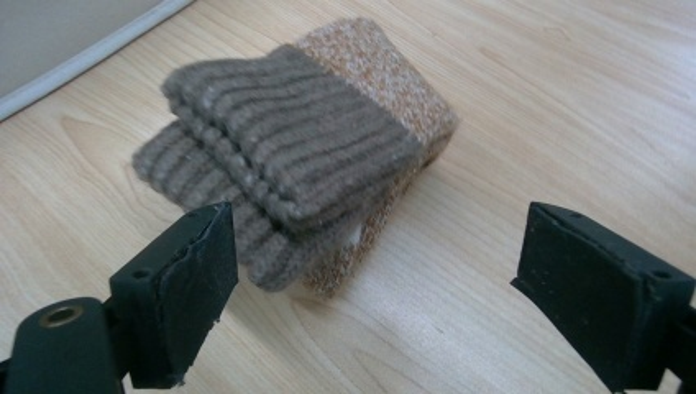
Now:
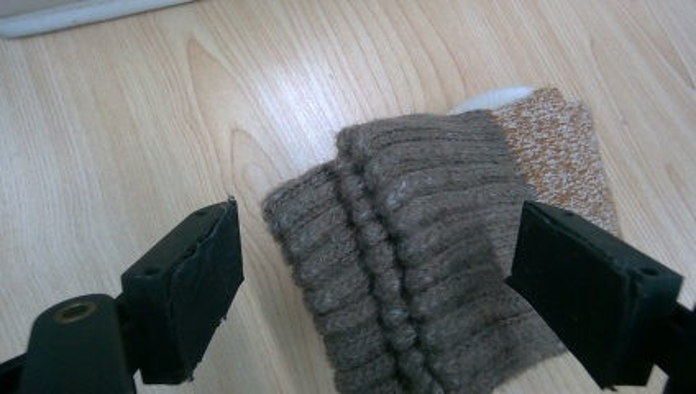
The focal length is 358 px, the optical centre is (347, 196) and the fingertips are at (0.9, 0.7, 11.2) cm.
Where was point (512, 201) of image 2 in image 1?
[342, 103]
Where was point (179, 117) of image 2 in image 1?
[74, 176]
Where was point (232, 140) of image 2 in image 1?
[126, 173]
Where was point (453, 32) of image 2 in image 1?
[276, 29]
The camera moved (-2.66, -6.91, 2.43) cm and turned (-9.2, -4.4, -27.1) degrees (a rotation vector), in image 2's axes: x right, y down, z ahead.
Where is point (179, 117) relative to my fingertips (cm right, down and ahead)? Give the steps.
Same point in image 1: (74, 176)
Lens distortion: small
With the camera's turn undone = (74, 176) rotated by (9.2, 4.4, 27.1) degrees = (154, 5)
Parallax in y = 5 − 117 = -112 px
Pixels from centre = 5 − 196 = -191 px
Depth = (focal length × move down − pixels from centre × move ahead) ÷ parallax = (358 × (-6.91) − (-191) × 2.43) ÷ (-112) = (-2473.78 − (-464.13)) ÷ (-112) = -2009.65 ÷ (-112) = 17.9 cm
Right of the camera = (x − centre x) × depth ÷ focal length = (179 − 347) × 17.9 ÷ 358 = -8.4 cm
Down from the camera = (y − centre y) × depth ÷ focal length = (117 − 196) × 17.9 ÷ 358 = -3.9 cm
From the fingertips = (right, down, depth) − fingertips = (-8.4, -3.9, 17.9) − (0.9, 0.7, 11.2) = (-9.3, -4.6, 6.7) cm
Is that point where the fingertips would close? no
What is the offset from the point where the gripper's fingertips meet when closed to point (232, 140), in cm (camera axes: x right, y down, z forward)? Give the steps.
Same point in image 1: (126, 173)
Lens distortion: small
With the camera's turn undone = (126, 173) rotated by (9.2, 4.4, 27.1) degrees = (200, 25)
Parallax in y = 25 − 140 = -115 px
Pixels from centre = 25 − 196 = -171 px
Depth = (focal length × move down − pixels from centre × move ahead) ÷ parallax = (358 × (-6.91) − (-171) × 2.43) ÷ (-115) = (-2473.78 − (-415.53)) ÷ (-115) = -2058.25 ÷ (-115) = 17.9 cm
Right of the camera = (x − centre x) × depth ÷ focal length = (232 − 347) × 17.9 ÷ 358 = -5.8 cm
Down from the camera = (y − centre y) × depth ÷ focal length = (140 − 196) × 17.9 ÷ 358 = -2.8 cm
From the fingertips = (right, down, depth) − fingertips = (-5.8, -2.8, 17.9) − (0.9, 0.7, 11.2) = (-6.7, -3.5, 6.7) cm
Is that point where the fingertips would close? no
